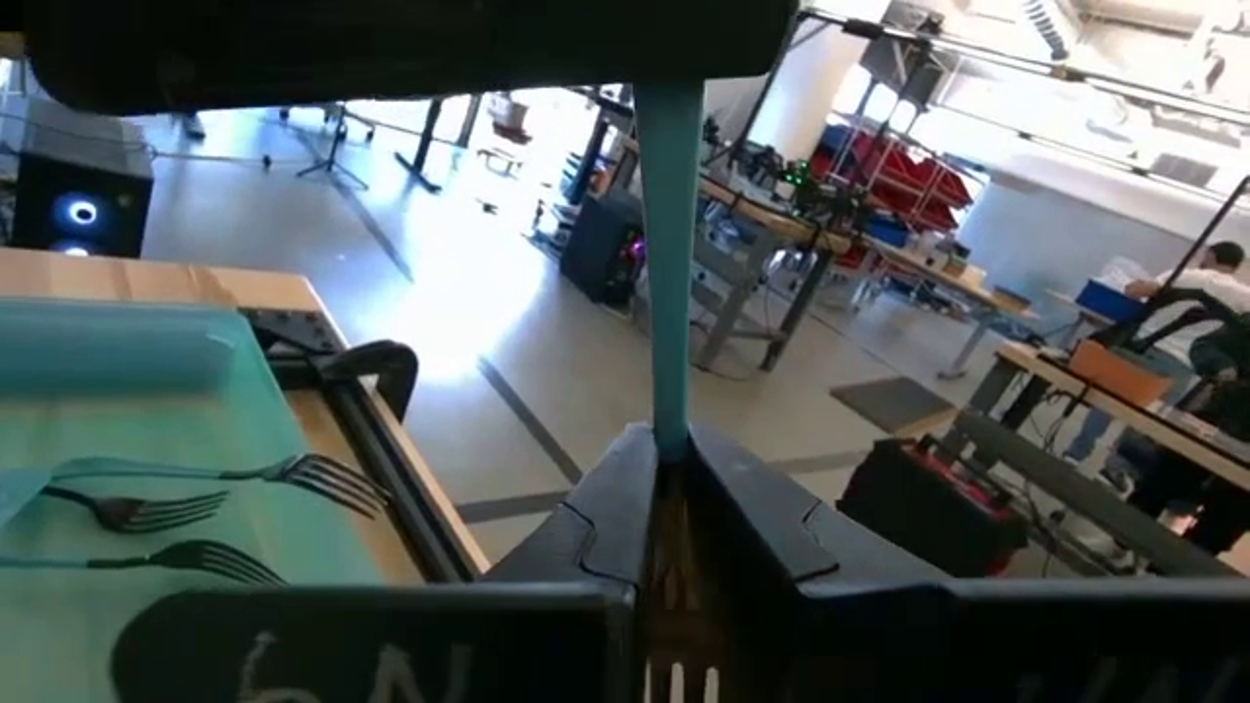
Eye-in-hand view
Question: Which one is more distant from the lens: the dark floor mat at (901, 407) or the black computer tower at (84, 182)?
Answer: The more distant is the dark floor mat.

